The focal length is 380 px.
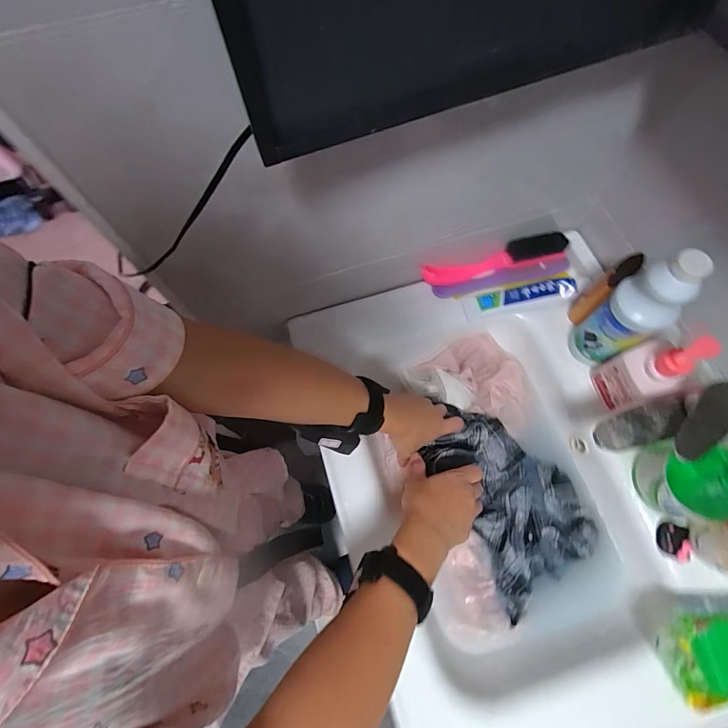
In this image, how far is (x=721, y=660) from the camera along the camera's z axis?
40.0cm

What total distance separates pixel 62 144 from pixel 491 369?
563 millimetres

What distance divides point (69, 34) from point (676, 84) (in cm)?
51.5

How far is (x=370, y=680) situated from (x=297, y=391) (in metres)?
0.213

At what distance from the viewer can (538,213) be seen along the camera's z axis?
20.52 inches

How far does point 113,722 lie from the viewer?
187 millimetres

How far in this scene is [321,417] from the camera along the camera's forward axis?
0.370 meters

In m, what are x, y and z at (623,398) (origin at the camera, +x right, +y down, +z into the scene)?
(0.324, 0.044, 0.468)

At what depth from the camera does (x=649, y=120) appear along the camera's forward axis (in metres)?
0.412

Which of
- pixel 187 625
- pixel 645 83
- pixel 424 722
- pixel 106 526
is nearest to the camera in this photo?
pixel 106 526

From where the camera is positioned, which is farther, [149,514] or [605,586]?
[605,586]

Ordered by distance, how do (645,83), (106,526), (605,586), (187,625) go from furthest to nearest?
(605,586)
(645,83)
(187,625)
(106,526)

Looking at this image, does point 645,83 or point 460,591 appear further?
point 460,591

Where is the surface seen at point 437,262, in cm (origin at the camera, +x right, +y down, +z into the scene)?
(10.7, -14.8, 54.8)

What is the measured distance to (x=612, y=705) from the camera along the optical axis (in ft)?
1.299

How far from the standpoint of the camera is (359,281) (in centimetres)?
53.6

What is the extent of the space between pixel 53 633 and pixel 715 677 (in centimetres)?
59.4

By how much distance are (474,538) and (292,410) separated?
0.324m

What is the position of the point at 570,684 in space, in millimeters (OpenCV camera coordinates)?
(226, 351, 412)

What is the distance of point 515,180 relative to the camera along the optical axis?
1.528ft

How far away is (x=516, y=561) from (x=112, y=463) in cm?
48.4

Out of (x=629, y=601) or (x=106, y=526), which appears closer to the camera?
(x=106, y=526)

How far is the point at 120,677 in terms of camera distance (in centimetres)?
19.2
